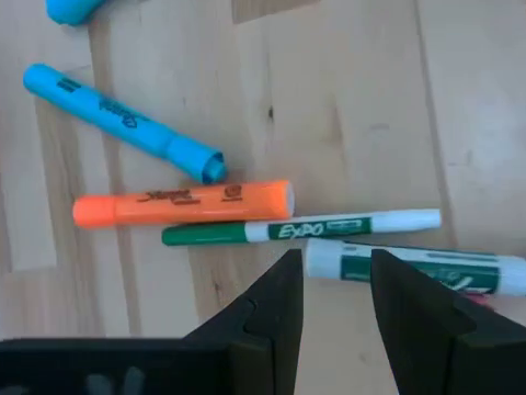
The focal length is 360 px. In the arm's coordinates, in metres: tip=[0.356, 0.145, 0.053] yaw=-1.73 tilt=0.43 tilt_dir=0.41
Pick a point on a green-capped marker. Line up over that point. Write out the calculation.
Green-capped marker: pixel (449, 269)
Where the gripper would land: (353, 241)
Error right in the image ~ 0.039 m
Error up in the image ~ -0.011 m
Image right, in the arm's axes = (cos(yaw), sin(yaw)) = (cos(-1.73), sin(-1.73)) = (-0.159, -0.987)
Image up, in the arm's axes = (-sin(yaw), cos(yaw)) = (0.987, -0.159)
Move = error right * image right + error up * image up = 0.039 * (-0.159, -0.987) + (-0.011) * (0.987, -0.159) = (-0.017, -0.037) m
Target = tip + move = (0.356, 0.145) + (-0.017, -0.037) = (0.339, 0.108) m
Length of the move = sqrt((-0.017)**2 + (-0.037)**2) = 0.041 m
Lined up before the move (within 0.02 m)? 0.041 >= 0.02, so no
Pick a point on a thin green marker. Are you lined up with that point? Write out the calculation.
Thin green marker: pixel (301, 229)
Where the gripper would land: (353, 241)
Error right in the image ~ -0.025 m
Error up in the image ~ 0.004 m
Image right, in the arm's axes = (cos(yaw), sin(yaw)) = (cos(-1.73), sin(-1.73)) = (-0.159, -0.987)
Image up, in the arm's axes = (-sin(yaw), cos(yaw)) = (0.987, -0.159)
Move = error right * image right + error up * image up = -0.025 * (-0.159, -0.987) + 0.004 * (0.987, -0.159) = (0.008, 0.024) m
Target = tip + move = (0.356, 0.145) + (0.008, 0.024) = (0.364, 0.169) m
Length of the move = sqrt(0.008**2 + 0.024**2) = 0.025 m
Lined up (within 0.02 m)? 0.025 >= 0.02, so no
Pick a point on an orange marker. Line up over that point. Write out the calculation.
Orange marker: pixel (184, 205)
Where the gripper would land: (353, 241)
Error right in the image ~ -0.081 m
Error up in the image ~ 0.015 m
Image right, in the arm's axes = (cos(yaw), sin(yaw)) = (cos(-1.73), sin(-1.73)) = (-0.159, -0.987)
Image up, in the arm's axes = (-sin(yaw), cos(yaw)) = (0.987, -0.159)
Move = error right * image right + error up * image up = -0.081 * (-0.159, -0.987) + 0.015 * (0.987, -0.159) = (0.028, 0.078) m
Target = tip + move = (0.356, 0.145) + (0.028, 0.078) = (0.384, 0.223) m
Length of the move = sqrt(0.028**2 + 0.078**2) = 0.083 m
Lined up before the move (within 0.02 m)? 0.083 >= 0.02, so no
